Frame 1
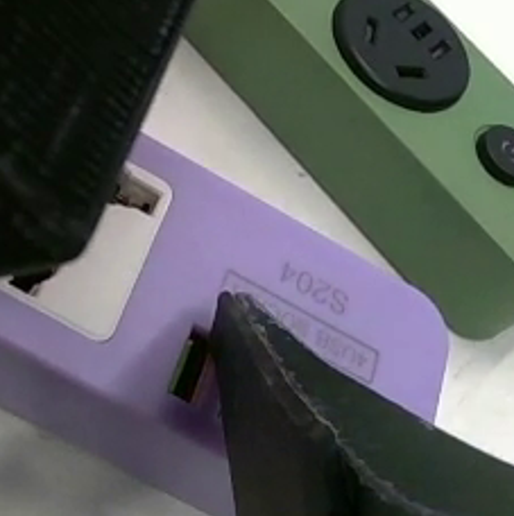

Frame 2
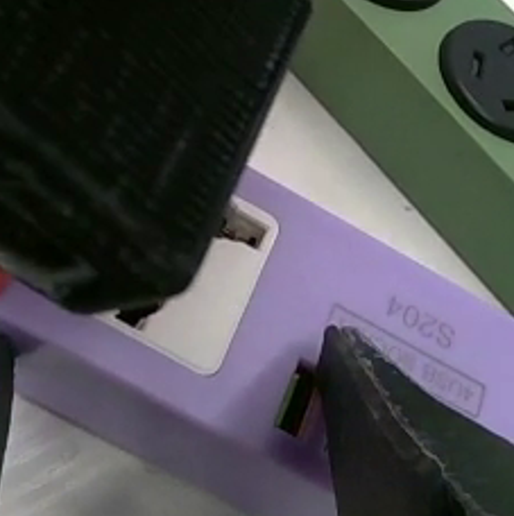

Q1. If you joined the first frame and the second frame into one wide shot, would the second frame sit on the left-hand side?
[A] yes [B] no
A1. [A] yes

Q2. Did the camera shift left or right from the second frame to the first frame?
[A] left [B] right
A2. [B] right

